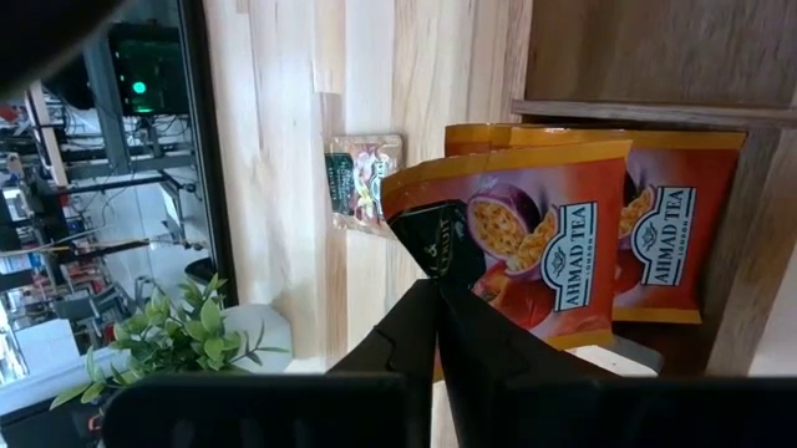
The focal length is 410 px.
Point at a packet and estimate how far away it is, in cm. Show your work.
Location: (502, 217)
Edges: (404, 245), (615, 245)
Span in the image = 615 − 404 = 211 px
Real span ≈ 5.7 cm
Distance from the camera = focal length × real span / span in the image = 410 × 5.7 / 211 = 11.1 cm
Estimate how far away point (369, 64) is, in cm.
23.8
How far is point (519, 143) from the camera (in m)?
0.105
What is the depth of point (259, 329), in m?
0.370
